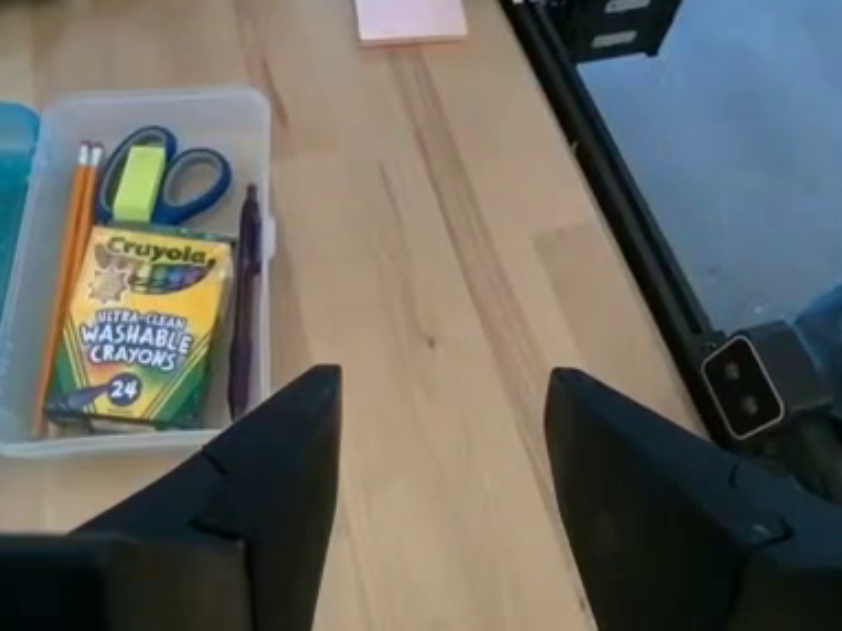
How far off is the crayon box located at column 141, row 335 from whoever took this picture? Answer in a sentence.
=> Relative to the camera, the crayon box located at column 141, row 335 sits at a depth of 34.5 cm.
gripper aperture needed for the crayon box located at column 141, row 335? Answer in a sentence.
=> The real width of the crayon box located at column 141, row 335 is roughly 7.6 cm.
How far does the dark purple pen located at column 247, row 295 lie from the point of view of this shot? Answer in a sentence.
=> From where the picture was taken, the dark purple pen located at column 247, row 295 is about 38.1 cm away.
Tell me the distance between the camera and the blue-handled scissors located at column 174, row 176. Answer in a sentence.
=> Measured from the camera, the blue-handled scissors located at column 174, row 176 are 42.5 cm away.
